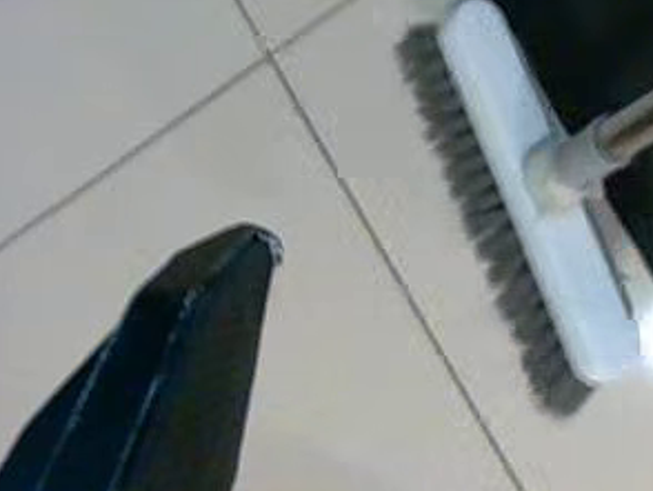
viewer distance to the spot at pixel (x=78, y=147) (meters):
0.822
Euclidean distance the spot at pixel (x=367, y=247) to the spot at pixel (x=547, y=274) (meters):
0.160
distance from camera to the spot at pixel (x=547, y=274) (meters):
0.614
point-to-point distance the spot at pixel (x=332, y=41)–the spot at pixel (x=67, y=154) (meters):
0.263
the spot at pixel (x=67, y=154) distance from lens (meters):
0.827
